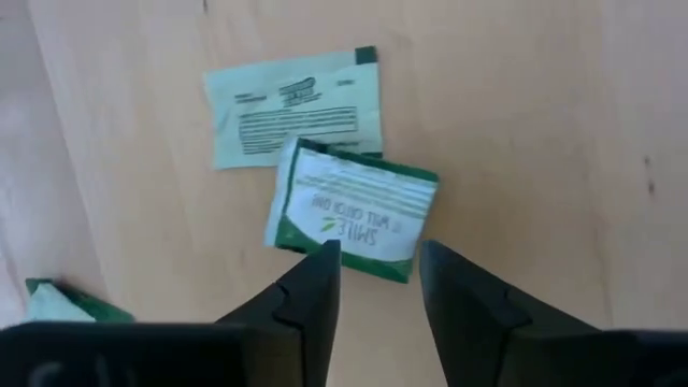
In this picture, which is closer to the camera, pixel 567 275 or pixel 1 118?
pixel 567 275

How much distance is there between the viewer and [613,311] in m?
0.10

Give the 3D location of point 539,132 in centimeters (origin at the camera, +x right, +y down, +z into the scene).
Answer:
(5.7, -1.9, 10.3)

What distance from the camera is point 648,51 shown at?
94 millimetres

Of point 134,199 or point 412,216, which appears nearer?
point 412,216

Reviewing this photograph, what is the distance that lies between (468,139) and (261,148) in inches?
2.74

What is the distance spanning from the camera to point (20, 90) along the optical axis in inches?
5.73

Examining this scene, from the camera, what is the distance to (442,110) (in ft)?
0.35

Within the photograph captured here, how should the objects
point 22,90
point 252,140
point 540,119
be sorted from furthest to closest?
1. point 22,90
2. point 252,140
3. point 540,119

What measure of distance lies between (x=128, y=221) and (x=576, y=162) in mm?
163

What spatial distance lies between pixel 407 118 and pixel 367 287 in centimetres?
5.9

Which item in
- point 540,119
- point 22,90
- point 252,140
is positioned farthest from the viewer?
point 22,90

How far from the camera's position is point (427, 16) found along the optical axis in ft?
0.35

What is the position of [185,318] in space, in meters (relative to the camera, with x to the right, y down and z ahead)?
(-0.066, 0.049, 0.140)

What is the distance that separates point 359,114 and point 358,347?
8.2cm

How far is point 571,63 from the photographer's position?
9.9 centimetres

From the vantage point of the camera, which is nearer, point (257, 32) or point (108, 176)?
point (257, 32)

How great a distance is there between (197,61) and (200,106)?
0.053 ft

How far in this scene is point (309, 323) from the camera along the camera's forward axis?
0.201ft

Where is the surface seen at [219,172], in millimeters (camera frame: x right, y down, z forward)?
(-47, -9, 129)

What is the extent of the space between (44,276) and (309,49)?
0.16m

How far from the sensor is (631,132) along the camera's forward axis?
0.10 metres

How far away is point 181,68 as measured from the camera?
12.7 cm
